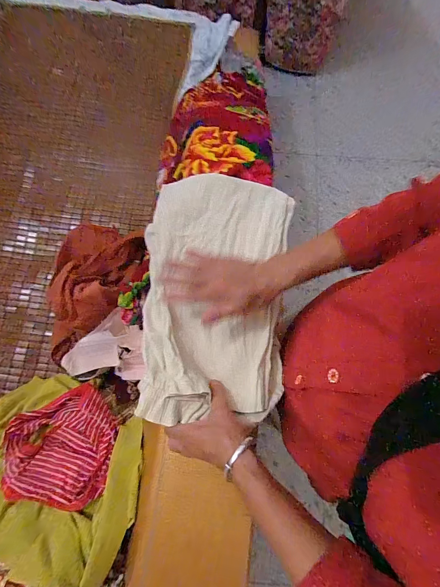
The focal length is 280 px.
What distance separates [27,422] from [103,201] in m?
0.59

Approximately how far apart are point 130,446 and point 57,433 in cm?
13.9

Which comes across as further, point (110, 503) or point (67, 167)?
point (67, 167)

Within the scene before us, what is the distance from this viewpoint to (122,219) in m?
0.82

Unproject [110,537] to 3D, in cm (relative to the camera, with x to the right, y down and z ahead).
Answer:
(-15.8, 35.1, 40.2)

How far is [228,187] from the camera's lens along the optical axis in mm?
483

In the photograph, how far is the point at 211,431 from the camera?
33.7 cm

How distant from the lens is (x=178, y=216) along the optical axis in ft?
1.57

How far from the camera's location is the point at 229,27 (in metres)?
1.01

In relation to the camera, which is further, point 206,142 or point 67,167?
point 67,167

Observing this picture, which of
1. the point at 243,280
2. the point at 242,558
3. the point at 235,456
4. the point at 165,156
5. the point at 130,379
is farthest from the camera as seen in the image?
the point at 165,156

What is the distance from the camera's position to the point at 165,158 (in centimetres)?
79.9

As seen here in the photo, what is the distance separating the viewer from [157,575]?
43.4 centimetres

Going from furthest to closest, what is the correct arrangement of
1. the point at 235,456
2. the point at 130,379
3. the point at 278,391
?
the point at 130,379 → the point at 278,391 → the point at 235,456

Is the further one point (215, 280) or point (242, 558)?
point (242, 558)

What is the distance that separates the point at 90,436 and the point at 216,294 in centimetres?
39.4

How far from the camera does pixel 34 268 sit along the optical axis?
0.79 meters

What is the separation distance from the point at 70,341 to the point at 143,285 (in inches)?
10.70

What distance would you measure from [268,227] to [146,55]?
0.94 meters

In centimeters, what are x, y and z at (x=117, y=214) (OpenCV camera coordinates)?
(-30.0, -23.0, 81.7)

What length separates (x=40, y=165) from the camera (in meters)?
0.83

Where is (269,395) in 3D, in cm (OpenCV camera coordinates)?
(7.0, 14.5, 39.7)

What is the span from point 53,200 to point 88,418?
0.64m
